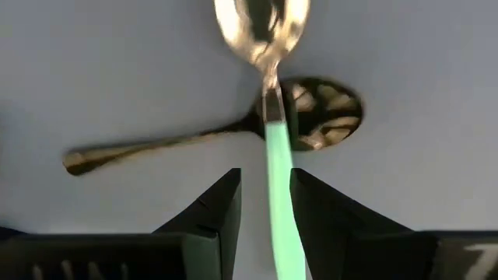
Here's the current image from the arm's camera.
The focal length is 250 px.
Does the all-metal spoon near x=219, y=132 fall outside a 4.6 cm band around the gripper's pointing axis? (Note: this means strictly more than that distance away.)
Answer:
No.
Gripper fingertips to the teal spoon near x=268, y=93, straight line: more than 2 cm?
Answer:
Yes.
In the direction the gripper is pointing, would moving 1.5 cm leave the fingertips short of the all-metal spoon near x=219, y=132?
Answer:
Yes.
